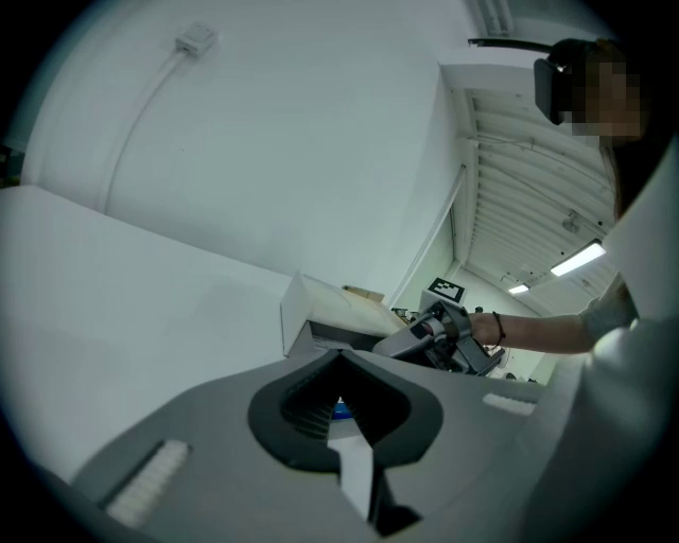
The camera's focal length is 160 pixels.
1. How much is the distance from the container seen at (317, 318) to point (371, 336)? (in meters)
0.112
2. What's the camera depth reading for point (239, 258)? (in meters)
0.492
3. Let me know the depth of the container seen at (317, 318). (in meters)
0.200
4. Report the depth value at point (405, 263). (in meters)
1.418
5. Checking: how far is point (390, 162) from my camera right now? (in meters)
0.708
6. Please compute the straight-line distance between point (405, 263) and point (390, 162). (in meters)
0.932
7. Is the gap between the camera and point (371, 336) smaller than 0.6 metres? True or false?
true
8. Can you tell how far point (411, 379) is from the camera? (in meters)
0.064
